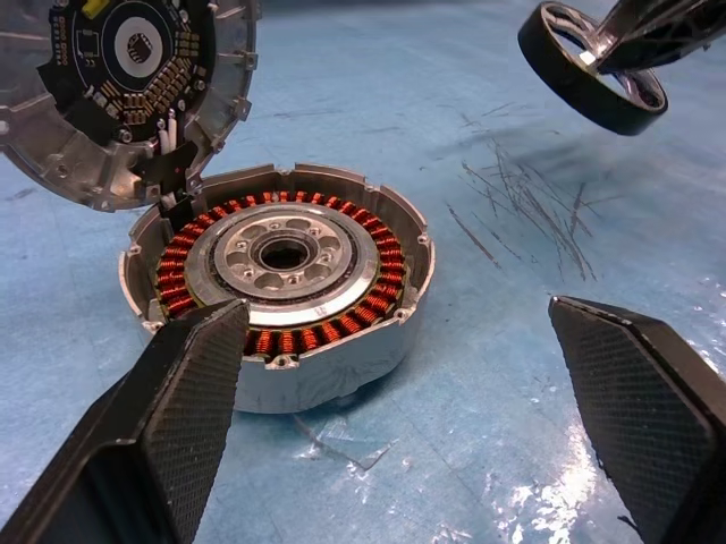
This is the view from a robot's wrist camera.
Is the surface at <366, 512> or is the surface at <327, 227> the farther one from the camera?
The surface at <327, 227>.

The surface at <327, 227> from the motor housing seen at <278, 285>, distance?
1.1 inches.

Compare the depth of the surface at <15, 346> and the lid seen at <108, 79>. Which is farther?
The surface at <15, 346>.

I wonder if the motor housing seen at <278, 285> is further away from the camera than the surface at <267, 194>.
No.

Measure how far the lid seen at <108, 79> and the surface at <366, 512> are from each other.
4.9 inches.

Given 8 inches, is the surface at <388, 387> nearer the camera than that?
Yes.

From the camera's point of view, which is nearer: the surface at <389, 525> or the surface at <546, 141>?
The surface at <389, 525>.

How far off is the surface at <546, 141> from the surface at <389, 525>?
9.9 inches.

